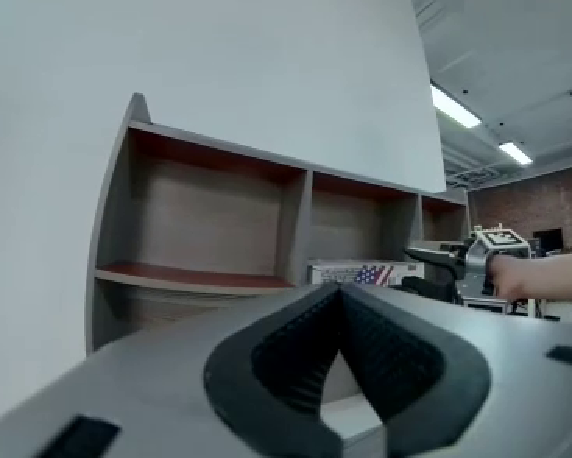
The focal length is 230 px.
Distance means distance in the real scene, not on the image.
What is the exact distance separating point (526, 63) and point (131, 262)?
3283 millimetres

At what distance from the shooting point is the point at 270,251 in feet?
1.692

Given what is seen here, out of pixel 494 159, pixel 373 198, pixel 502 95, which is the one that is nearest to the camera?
pixel 373 198

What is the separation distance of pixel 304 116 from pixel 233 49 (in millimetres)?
267

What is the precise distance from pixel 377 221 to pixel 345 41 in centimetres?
65.4

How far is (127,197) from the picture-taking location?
384mm

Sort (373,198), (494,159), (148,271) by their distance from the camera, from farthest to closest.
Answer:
(494,159)
(373,198)
(148,271)

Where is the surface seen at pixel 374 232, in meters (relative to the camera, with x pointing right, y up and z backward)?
(0.243, -0.018, -0.630)

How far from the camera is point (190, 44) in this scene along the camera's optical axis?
464 millimetres

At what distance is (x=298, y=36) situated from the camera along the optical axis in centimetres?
57.2

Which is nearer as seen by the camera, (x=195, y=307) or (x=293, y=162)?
(x=293, y=162)

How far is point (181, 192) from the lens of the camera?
0.455 m

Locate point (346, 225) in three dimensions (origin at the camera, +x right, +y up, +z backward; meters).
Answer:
(0.154, 0.007, -0.597)

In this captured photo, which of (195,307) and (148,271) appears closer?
(148,271)

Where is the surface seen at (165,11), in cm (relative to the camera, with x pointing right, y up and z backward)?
(-35.3, 53.1, -43.3)

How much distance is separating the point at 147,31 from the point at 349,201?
2.235 feet

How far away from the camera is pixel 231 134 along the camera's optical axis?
50.6cm

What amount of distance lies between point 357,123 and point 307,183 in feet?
1.216

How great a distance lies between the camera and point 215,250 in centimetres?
47.9

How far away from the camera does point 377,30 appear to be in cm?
71.5

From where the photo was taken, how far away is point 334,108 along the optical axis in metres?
0.608

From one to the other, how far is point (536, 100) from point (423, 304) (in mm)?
3814
